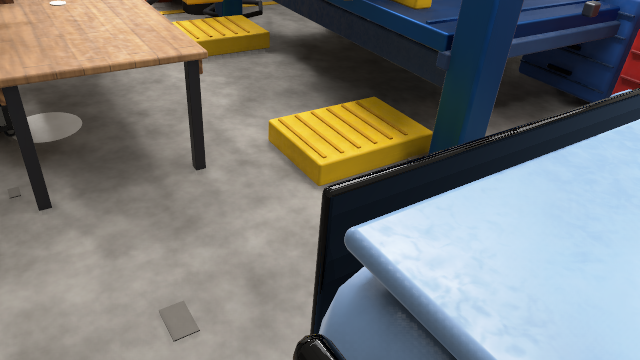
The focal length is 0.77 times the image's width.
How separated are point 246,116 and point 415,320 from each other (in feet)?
11.536

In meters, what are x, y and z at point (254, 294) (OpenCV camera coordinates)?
(-0.320, 0.559, 2.422)

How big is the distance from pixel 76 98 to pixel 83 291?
2258mm

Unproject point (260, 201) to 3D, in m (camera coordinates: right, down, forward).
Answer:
(-0.367, 0.133, 3.060)

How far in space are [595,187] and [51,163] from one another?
328.4 centimetres

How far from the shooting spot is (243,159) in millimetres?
3455

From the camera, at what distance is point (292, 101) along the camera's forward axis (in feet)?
14.124

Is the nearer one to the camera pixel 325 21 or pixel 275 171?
pixel 275 171

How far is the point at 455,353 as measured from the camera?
1.845 ft

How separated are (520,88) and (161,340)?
4.175m

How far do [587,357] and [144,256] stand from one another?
93.89 inches

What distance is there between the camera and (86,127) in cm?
367.8

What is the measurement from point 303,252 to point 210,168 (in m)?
1.020

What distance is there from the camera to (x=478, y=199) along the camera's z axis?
2.580ft

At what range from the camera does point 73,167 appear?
3.229m

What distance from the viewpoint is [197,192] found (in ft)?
10.148

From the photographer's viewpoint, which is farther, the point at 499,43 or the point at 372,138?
the point at 372,138

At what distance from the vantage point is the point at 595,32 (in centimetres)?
387.0

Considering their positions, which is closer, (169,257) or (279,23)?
(169,257)

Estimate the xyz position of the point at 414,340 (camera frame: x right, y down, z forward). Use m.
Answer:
(0.119, 0.201, 0.622)

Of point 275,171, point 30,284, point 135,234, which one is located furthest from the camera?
point 275,171

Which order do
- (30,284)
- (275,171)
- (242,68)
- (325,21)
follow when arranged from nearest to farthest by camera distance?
(30,284) → (275,171) → (325,21) → (242,68)

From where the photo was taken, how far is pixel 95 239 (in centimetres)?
267.1
